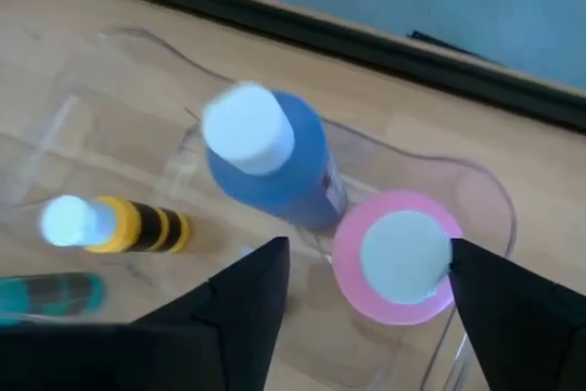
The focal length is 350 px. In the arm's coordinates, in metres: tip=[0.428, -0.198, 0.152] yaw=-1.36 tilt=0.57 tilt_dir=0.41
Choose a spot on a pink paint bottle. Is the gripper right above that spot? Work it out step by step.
Pink paint bottle: pixel (404, 260)
Going straight down, the gripper lands at: (373, 252)
Offset right in the image ≈ 0.009 m
Offset up in the image ≈ -0.002 m
Image right, in the arm's axes = (cos(yaw), sin(yaw)) = (cos(-1.36), sin(-1.36)) = (0.209, -0.978)
Image up, in the arm's axes = (-sin(yaw), cos(yaw)) = (0.978, 0.209)
Move = offset right × image right + offset up × image up = 0.009 × (0.209, -0.978) + (-0.002) × (0.978, 0.209) = (0.000, -0.009) m
Goal = tip + move = (0.428, -0.198) + (0.000, -0.009) = (0.428, -0.207) m
Length of the move = √(0.000² + (-0.009)²) = 0.009 m
Lined up (within 0.02 m)? 0.009 < 0.02, so yes
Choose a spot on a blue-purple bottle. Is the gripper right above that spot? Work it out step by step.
Blue-purple bottle: pixel (279, 163)
Going straight down, the gripper lands at: (373, 252)
Offset right in the image ≈ -0.035 m
Offset up in the image ≈ 0.033 m
Image right, in the arm's axes = (cos(yaw), sin(yaw)) = (cos(-1.36), sin(-1.36)) = (0.209, -0.978)
Image up, in the arm's axes = (-sin(yaw), cos(yaw)) = (0.978, 0.209)
Move = offset right × image right + offset up × image up = -0.035 × (0.209, -0.978) + 0.033 × (0.978, 0.209) = (0.025, 0.041) m
Goal = tip + move = (0.428, -0.198) + (0.025, 0.041) = (0.453, -0.157) m
Length of the move = √(0.025² + 0.041²) = 0.048 m
Lined up (within 0.02 m)? 0.048 ≥ 0.02, so no
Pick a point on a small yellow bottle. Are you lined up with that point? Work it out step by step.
Small yellow bottle: pixel (132, 225)
Going straight down, the gripper lands at: (373, 252)
Offset right in the image ≈ -0.148 m
Offset up in the image ≈ 0.018 m
Image right, in the arm's axes = (cos(yaw), sin(yaw)) = (cos(-1.36), sin(-1.36)) = (0.209, -0.978)
Image up, in the arm's axes = (-sin(yaw), cos(yaw)) = (0.978, 0.209)
Move = offset right × image right + offset up × image up = -0.148 × (0.209, -0.978) + 0.018 × (0.978, 0.209) = (-0.013, 0.149) m
Goal = tip + move = (0.428, -0.198) + (-0.013, 0.149) = (0.415, -0.049) m
Length of the move = √((-0.013)² + 0.149²) = 0.150 m
Lined up (within 0.02 m)? 0.150 ≥ 0.02, so no
